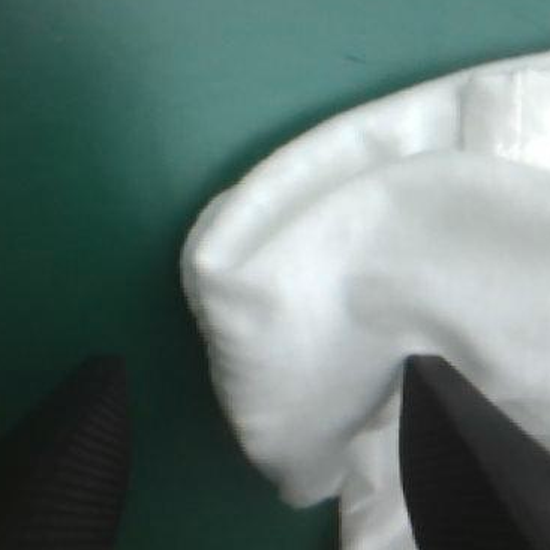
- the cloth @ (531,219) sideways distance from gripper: Right 4.5 cm
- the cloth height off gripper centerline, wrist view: Up 2.5 cm
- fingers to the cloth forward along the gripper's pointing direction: 1.9 cm
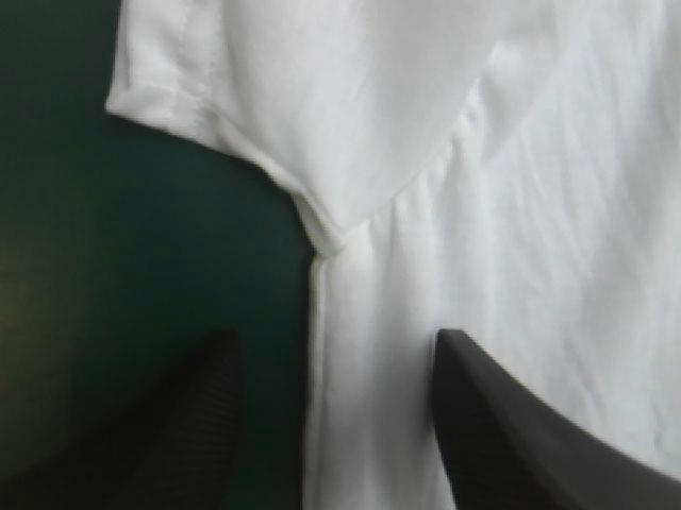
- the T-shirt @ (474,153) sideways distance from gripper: Right 3.3 cm
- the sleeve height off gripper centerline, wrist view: Up 5.8 cm
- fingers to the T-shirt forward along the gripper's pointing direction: 3.0 cm
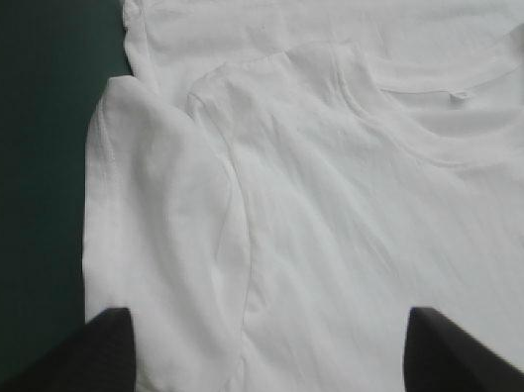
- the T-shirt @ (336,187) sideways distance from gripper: Right 4.3 cm
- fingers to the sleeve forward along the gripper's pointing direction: 14.7 cm
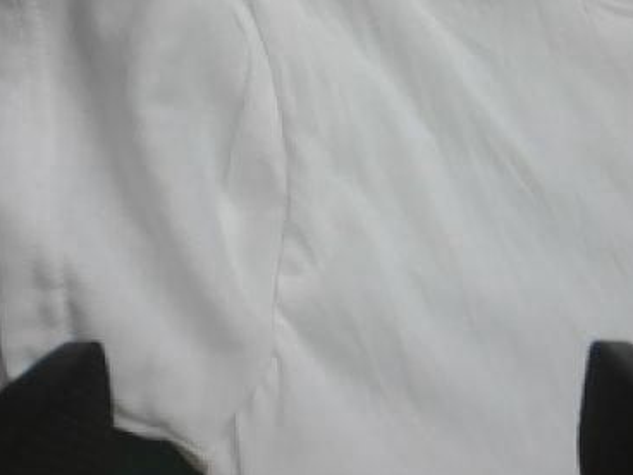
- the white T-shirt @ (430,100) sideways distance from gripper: Right 3.0 cm
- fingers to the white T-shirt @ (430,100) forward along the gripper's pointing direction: 18.7 cm
